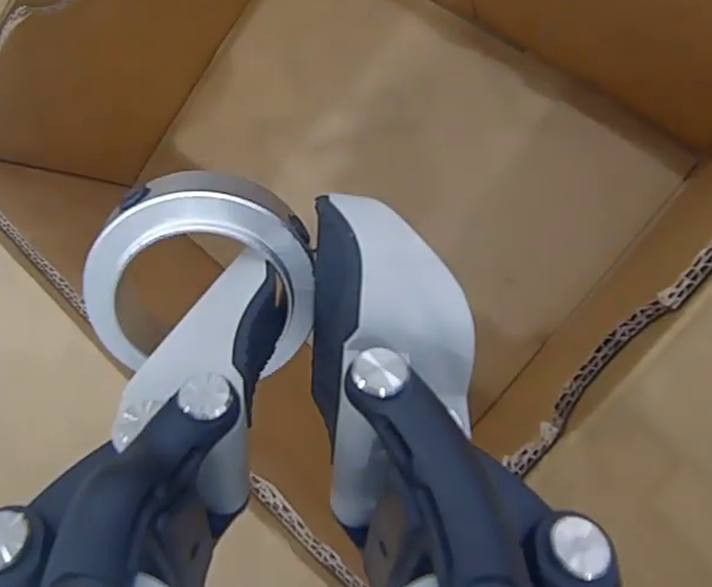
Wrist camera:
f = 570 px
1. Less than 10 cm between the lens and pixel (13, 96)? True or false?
False.
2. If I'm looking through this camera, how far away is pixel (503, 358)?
It's 32.9 cm away.
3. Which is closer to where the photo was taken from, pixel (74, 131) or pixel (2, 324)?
Pixel (2, 324), by the look of it.
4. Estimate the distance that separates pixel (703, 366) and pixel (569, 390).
About 3.8 cm, straight-line.
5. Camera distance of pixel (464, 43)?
It's about 32.6 cm away.
